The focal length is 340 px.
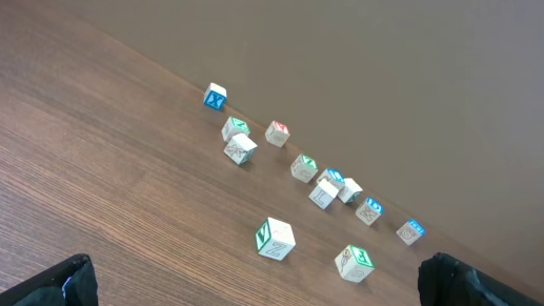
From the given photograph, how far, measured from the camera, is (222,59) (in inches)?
23.36

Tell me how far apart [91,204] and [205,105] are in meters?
0.312

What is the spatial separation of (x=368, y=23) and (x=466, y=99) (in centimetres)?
21.9

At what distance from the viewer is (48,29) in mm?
483

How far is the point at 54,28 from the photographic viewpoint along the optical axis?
49.4cm

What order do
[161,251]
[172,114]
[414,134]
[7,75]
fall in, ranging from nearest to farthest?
[161,251] < [7,75] < [172,114] < [414,134]

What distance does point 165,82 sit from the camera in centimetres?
56.0

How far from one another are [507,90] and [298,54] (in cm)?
35.9

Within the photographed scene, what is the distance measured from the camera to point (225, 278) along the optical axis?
31.5 centimetres

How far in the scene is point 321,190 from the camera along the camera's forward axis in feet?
1.683

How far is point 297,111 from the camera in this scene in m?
0.628

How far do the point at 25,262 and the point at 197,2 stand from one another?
45.8 cm

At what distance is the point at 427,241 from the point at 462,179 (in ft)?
0.456

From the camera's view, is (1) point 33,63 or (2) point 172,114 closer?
(1) point 33,63

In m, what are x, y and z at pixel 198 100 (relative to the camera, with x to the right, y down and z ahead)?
(-0.125, -0.089, 0.575)

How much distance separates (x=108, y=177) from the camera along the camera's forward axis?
0.330m

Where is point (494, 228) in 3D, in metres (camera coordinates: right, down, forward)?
(0.462, 0.158, 0.716)

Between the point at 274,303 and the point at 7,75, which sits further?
the point at 7,75

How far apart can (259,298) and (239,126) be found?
10.46 inches

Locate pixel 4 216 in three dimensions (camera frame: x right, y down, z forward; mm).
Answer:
(-196, 46, 244)

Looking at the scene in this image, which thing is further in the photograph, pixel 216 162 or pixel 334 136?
pixel 334 136

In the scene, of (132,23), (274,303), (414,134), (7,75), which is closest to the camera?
(274,303)

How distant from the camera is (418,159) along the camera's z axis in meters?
0.654
